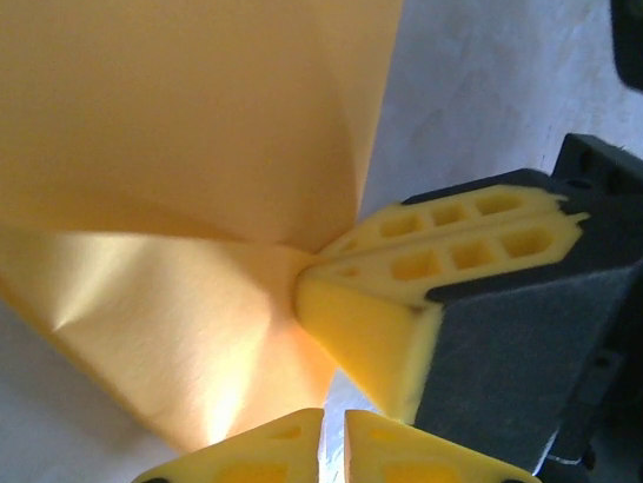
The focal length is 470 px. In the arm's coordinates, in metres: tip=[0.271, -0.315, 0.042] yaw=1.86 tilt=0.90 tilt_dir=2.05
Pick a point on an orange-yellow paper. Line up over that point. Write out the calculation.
Orange-yellow paper: pixel (167, 130)
Spot straight below the gripper: (246, 384)
Error right in the image ≈ -0.014 m
Error up in the image ≈ 0.058 m
Image right, in the arm's axes = (cos(yaw), sin(yaw)) = (cos(1.86), sin(1.86)) = (-0.285, 0.958)
Image up, in the arm's axes = (-sin(yaw), cos(yaw)) = (-0.958, -0.285)
Move = error right · image right + error up · image up = -0.014 · (-0.285, 0.958) + 0.058 · (-0.958, -0.285) = (-0.052, -0.030) m
Target = tip + move = (0.271, -0.315) + (-0.052, -0.030) = (0.219, -0.345) m
Distance to move = √((-0.052)² + (-0.030)²) = 0.060 m
Lined up before the move (within 0.02 m)? 0.060 ≥ 0.02, so no
